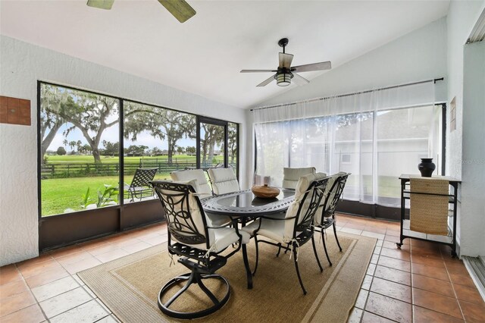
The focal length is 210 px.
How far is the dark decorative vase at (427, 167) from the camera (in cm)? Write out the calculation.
Opposite edges: (426, 157), (426, 177)
Actual span ~ 25.8 cm
Span in the image = 177 - 157 = 20 px
Distance = focal length * actual span / span in the image = 210 * 25.8 / 20 = 270.9 cm
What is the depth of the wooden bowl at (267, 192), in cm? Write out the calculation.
Opposite edges: (252, 191), (280, 191)
Actual span ~ 32.9 cm
Span in the image = 280 - 252 = 28 px
Distance = focal length * actual span / span in the image = 210 * 32.9 / 28 = 246.8 cm
